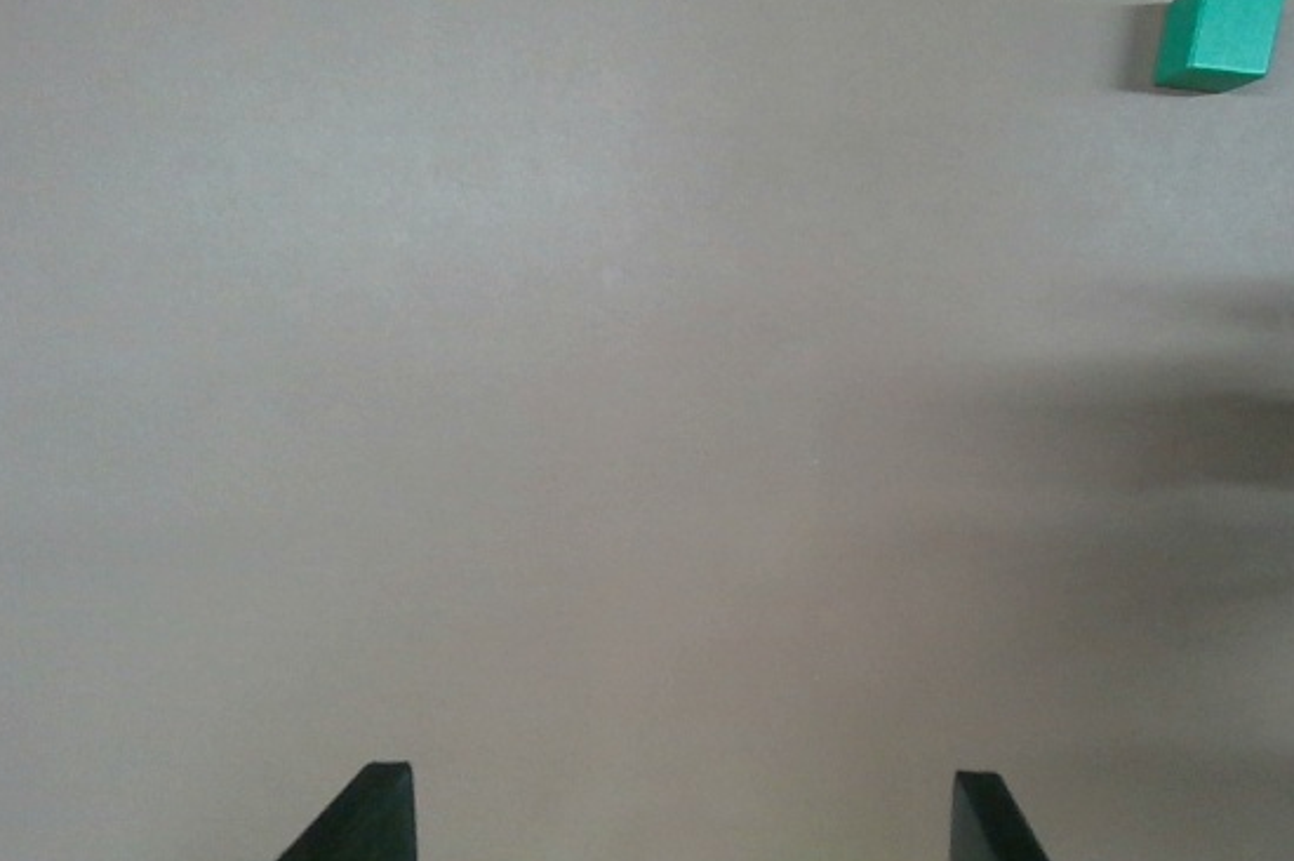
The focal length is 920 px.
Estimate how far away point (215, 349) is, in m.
0.645
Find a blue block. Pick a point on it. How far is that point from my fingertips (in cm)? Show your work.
Where the fingertips would meet: pixel (683, 827), depth ≈ 16.4 cm
Blue block: pixel (1222, 24), depth ≈ 53.7 cm
Ahead = object depth - fingertip depth = 53.7 - 16.4 = 37.3 cm
Right of the fingertips ≈ 29.7 cm
Down from the fingertips ≈ -33.5 cm
Distance = √(ahead² + right² + down²) = √(37.3² + 29.7² + (-33.5)²) = 58.3 cm
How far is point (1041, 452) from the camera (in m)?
0.647
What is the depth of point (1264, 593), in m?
0.666
